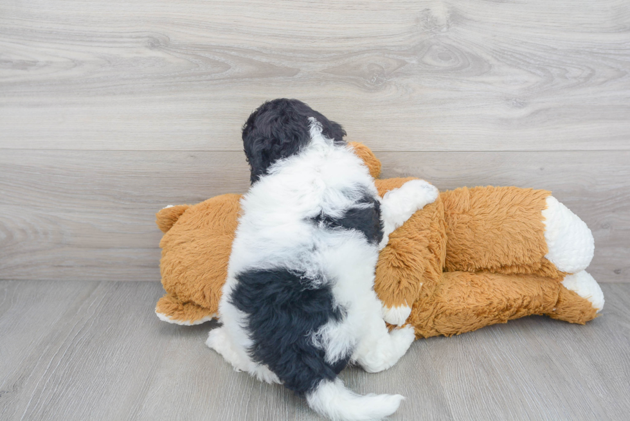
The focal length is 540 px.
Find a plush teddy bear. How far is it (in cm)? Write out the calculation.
Pixel: (416, 261)
Opposite edges: (162, 258), (589, 261)
Size in pixels = √((589 − 162)² + (261 − 258)²) = 427 px
True size ≈ 49.0 cm
Depth = focal length × true size / size in pixels = 540 × 49.0 / 427 = 62.0 cm
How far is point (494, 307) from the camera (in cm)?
61.3
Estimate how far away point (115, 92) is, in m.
0.69
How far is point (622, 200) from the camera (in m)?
0.71
